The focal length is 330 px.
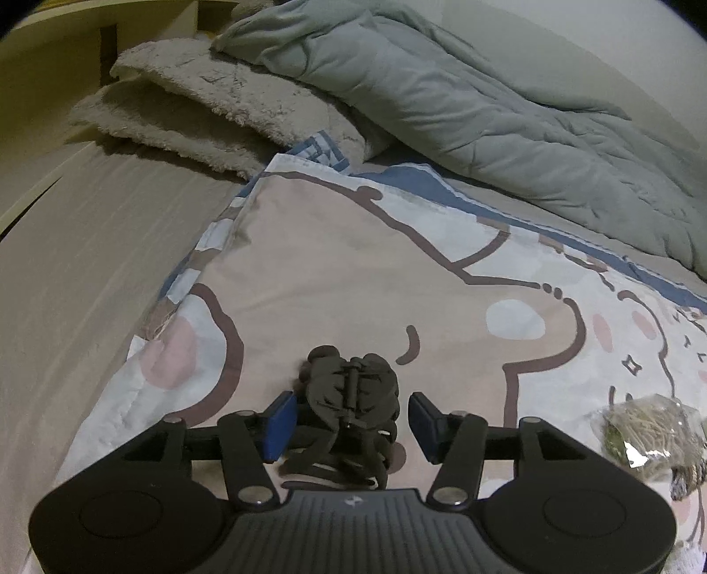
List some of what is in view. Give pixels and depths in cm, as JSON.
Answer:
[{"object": "bear-print sheet", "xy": [354, 265], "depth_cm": 27.3}, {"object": "grey duvet", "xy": [486, 111], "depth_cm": 40.6}]

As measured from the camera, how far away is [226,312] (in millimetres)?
205

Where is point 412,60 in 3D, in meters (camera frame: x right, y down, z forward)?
(0.086, -0.386, 0.364)

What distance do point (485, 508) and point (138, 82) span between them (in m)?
0.594

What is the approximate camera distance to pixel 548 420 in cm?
21.0

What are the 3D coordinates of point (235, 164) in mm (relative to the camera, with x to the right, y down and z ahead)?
(-146, -198, 359)

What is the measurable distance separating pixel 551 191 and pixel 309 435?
0.549 m

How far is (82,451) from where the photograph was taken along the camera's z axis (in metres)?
0.125

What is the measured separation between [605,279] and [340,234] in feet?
1.094

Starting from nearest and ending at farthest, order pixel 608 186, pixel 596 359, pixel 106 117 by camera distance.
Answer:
pixel 596 359, pixel 106 117, pixel 608 186

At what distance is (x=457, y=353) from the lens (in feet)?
0.790

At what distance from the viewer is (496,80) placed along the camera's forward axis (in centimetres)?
51.9

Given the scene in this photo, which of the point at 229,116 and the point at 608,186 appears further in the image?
the point at 608,186

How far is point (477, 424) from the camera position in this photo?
9.5cm

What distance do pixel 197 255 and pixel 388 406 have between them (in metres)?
0.200

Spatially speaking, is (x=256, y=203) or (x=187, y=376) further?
(x=256, y=203)

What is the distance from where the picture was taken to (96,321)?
0.692 ft

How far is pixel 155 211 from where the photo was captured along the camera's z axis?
306 millimetres
